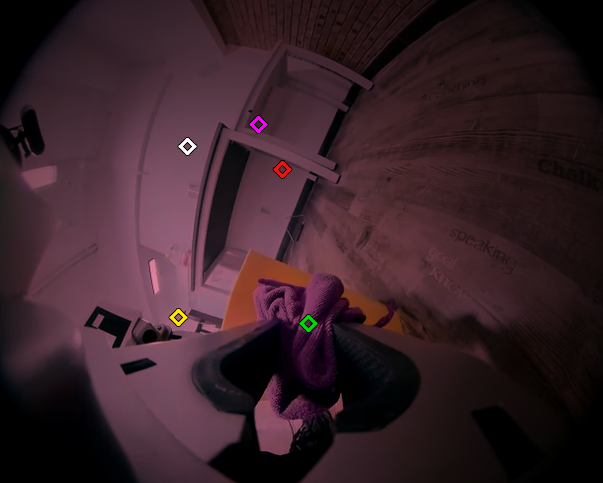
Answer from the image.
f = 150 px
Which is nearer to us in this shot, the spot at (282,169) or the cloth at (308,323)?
the cloth at (308,323)
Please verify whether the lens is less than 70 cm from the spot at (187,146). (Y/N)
N
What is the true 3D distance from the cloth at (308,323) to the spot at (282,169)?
about 158.3 cm
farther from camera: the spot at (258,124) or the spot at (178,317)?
the spot at (178,317)
